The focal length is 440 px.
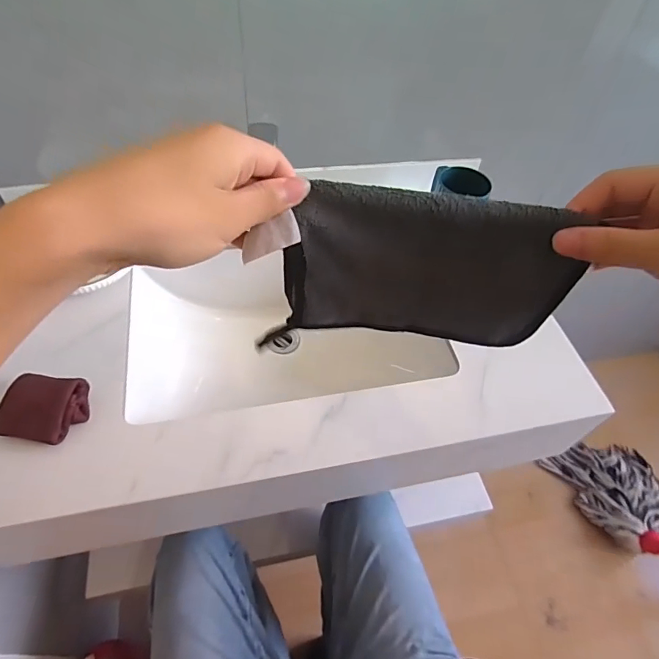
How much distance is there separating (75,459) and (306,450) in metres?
0.262

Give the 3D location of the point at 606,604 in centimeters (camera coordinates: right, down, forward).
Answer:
(83.1, 82.4, 130.3)

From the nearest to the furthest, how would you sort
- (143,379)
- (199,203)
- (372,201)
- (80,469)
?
(199,203) < (372,201) < (80,469) < (143,379)

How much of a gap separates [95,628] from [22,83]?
114.2 cm

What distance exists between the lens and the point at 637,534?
1.217m

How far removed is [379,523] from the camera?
0.702 meters

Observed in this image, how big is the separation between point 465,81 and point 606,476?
1215 millimetres

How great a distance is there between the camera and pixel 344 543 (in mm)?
716

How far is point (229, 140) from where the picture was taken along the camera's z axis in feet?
0.725

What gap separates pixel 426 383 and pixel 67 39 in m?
0.654

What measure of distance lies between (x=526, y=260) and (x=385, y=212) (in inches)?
3.88

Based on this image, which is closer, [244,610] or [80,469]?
[80,469]

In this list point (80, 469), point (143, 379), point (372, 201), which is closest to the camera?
point (372, 201)

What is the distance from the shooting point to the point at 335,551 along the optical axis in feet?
2.382

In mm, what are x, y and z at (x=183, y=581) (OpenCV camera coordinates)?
(-217, 376, 652)

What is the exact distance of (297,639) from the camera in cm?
112.7

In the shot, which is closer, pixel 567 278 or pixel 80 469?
pixel 567 278

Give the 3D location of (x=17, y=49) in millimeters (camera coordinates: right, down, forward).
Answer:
(-398, -357, 576)

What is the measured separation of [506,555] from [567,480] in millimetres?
325

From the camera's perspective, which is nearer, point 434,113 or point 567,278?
point 567,278

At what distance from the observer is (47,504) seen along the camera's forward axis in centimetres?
48.2

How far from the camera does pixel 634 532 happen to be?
1.225 meters

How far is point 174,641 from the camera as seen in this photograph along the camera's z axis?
60.2 cm
